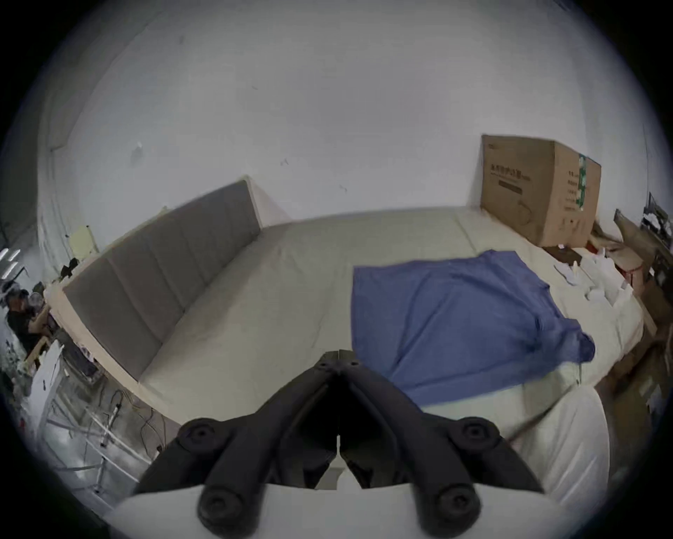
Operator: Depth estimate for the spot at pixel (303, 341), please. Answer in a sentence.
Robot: The image puts the spot at pixel (303, 341) at a depth of 43.7 cm.
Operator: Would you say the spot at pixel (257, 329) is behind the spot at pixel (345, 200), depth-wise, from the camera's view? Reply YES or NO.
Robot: NO.
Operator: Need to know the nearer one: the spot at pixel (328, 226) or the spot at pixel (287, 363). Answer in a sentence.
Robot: Looking at the spot at pixel (328, 226) and the spot at pixel (287, 363), the camera sits closer to the spot at pixel (287, 363).
